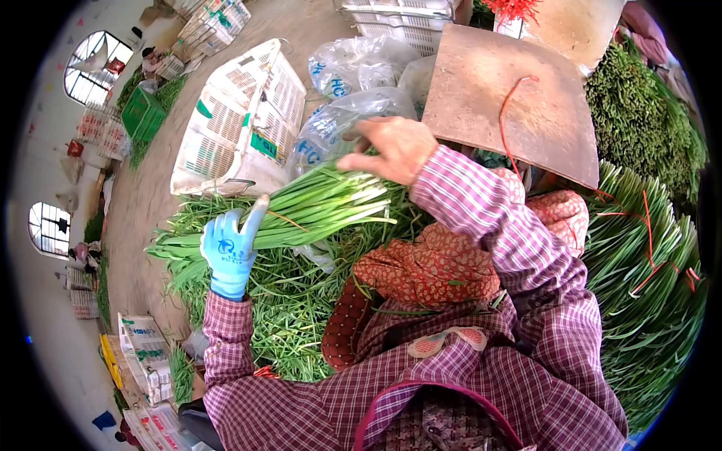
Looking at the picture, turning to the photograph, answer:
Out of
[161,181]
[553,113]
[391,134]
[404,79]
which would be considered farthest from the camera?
[161,181]

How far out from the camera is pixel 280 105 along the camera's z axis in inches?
31.02

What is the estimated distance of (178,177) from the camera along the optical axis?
719mm

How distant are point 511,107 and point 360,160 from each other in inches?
14.87

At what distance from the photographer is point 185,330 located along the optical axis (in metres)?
1.008

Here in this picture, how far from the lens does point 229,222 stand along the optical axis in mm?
279

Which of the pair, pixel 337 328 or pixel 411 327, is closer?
pixel 411 327

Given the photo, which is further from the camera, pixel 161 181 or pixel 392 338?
pixel 161 181

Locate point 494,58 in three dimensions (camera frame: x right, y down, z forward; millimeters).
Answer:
(327, -404, 398)

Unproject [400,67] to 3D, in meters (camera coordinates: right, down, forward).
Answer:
(0.161, -0.655, 0.822)

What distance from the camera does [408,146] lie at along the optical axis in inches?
8.94

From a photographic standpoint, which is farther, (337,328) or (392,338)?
(337,328)

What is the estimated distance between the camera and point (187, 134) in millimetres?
750

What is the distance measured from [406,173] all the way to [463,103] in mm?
305

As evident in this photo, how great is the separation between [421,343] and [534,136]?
17.26 inches

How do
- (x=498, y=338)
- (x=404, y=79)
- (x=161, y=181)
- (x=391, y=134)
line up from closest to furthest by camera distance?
1. (x=391, y=134)
2. (x=498, y=338)
3. (x=404, y=79)
4. (x=161, y=181)

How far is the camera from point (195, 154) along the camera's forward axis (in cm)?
80.0

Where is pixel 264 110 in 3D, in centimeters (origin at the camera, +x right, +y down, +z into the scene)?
(-35.0, -38.8, 69.5)

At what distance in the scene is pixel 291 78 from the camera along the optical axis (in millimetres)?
824

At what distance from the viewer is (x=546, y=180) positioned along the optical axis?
0.645 meters

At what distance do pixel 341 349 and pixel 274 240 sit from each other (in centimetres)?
27.4

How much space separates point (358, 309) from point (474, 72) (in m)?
0.609

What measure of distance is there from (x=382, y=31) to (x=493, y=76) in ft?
1.928
